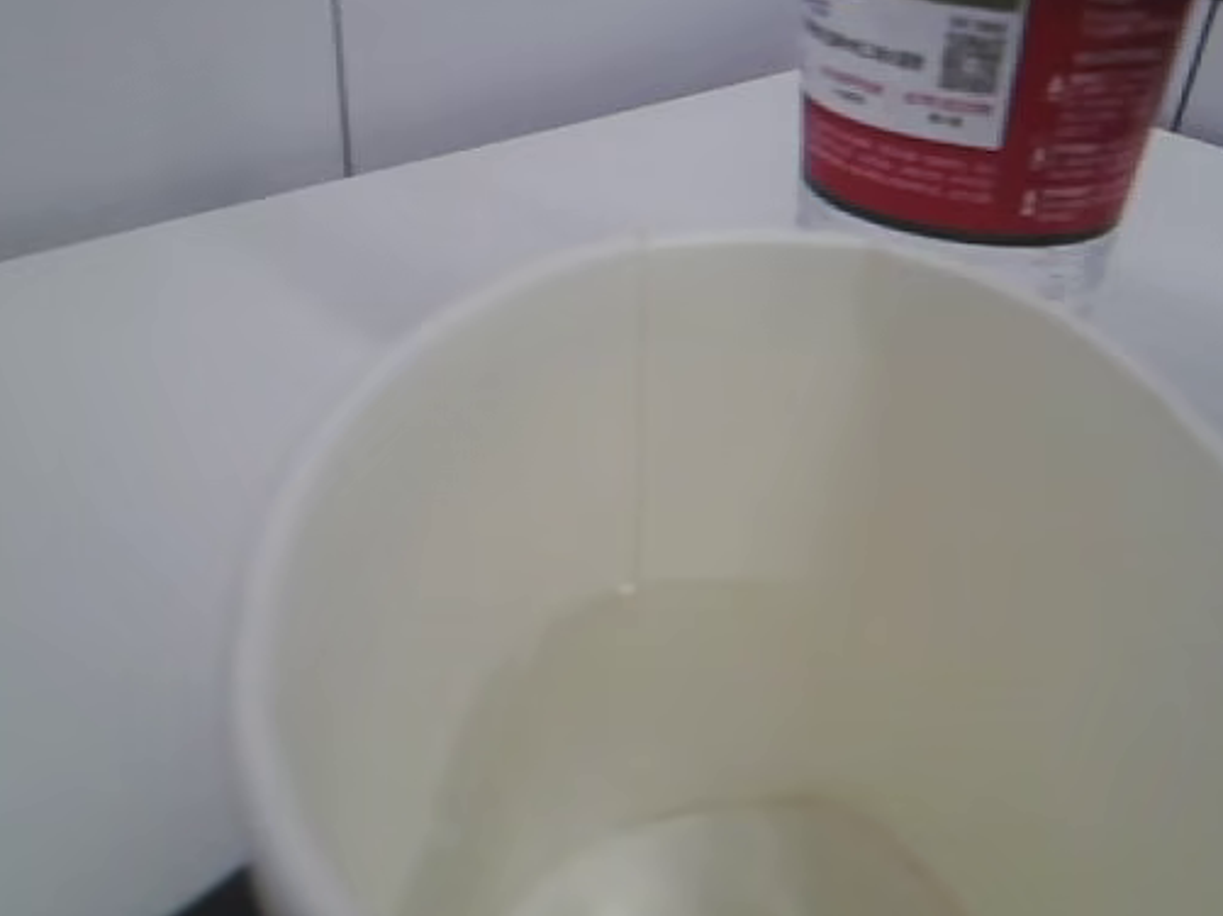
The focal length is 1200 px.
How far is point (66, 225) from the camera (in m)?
0.380
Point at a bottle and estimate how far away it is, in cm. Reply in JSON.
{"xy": [980, 88], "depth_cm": 20.7}
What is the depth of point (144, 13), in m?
0.373
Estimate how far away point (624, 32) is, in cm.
54.8
